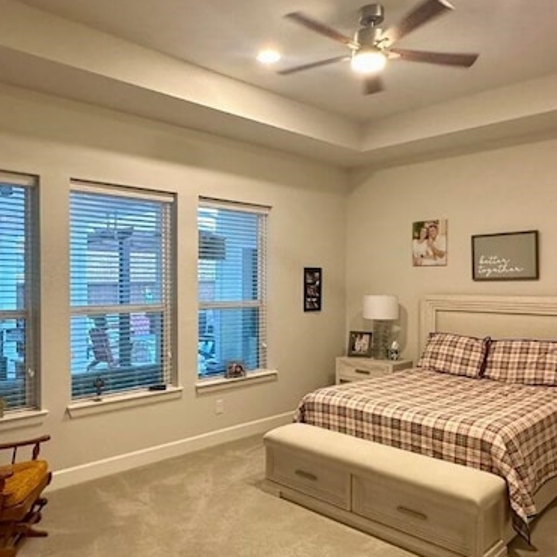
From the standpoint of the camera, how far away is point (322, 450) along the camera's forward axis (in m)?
3.22

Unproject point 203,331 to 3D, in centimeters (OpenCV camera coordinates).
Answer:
(-64, 46, 459)

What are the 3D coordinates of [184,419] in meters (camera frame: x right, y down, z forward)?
(-0.76, 1.12, 4.28)

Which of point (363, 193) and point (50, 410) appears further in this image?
point (363, 193)

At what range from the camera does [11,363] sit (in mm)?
3396

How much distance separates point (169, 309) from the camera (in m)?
4.23

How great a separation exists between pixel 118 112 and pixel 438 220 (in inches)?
119

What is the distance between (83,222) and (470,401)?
9.44 ft

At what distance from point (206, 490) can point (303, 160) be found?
126 inches

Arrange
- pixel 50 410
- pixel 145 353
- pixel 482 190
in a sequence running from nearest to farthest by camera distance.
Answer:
pixel 50 410, pixel 145 353, pixel 482 190

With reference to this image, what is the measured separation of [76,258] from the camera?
3.70 meters

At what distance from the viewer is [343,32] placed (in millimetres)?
3312

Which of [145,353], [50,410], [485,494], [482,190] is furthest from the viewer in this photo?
[482,190]

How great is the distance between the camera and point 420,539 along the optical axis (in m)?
2.83

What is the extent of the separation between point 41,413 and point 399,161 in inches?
157

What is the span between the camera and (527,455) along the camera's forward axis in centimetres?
310

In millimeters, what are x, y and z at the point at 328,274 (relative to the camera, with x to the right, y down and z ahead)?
(498, -36, 5663)

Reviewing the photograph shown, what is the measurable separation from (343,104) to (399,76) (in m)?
0.71

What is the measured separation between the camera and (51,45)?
2.97 metres

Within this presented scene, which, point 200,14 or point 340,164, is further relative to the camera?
point 340,164

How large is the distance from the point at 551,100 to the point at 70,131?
3383mm

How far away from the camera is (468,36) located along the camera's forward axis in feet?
11.3
